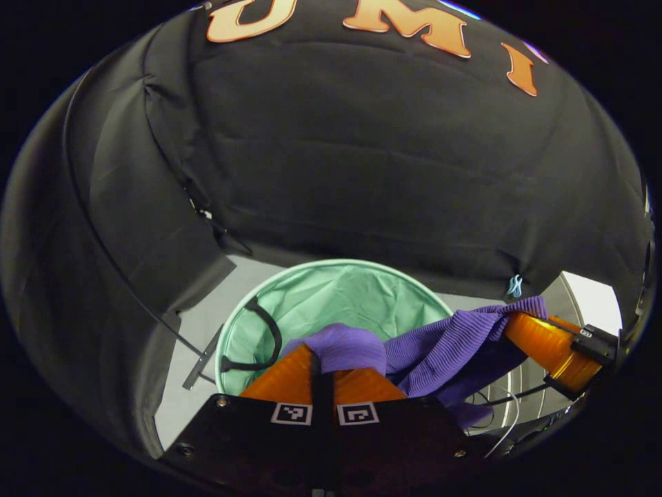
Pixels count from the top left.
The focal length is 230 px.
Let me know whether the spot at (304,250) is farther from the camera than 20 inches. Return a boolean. true
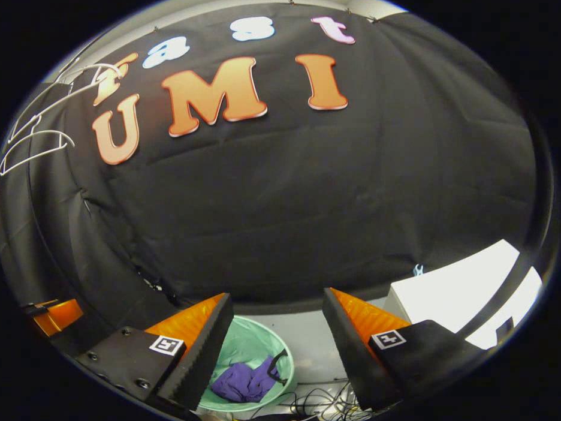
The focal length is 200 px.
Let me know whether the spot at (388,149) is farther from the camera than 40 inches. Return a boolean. false
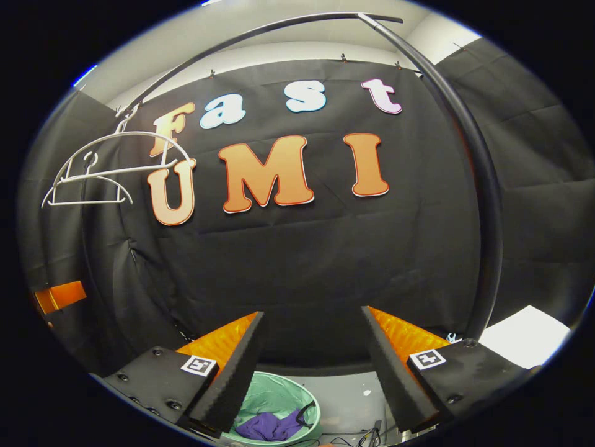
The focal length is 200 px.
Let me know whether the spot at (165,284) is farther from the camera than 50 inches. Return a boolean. false
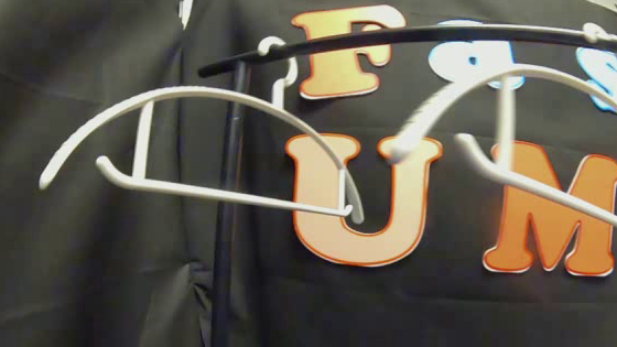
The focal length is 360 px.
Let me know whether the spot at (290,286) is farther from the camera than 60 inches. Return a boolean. false
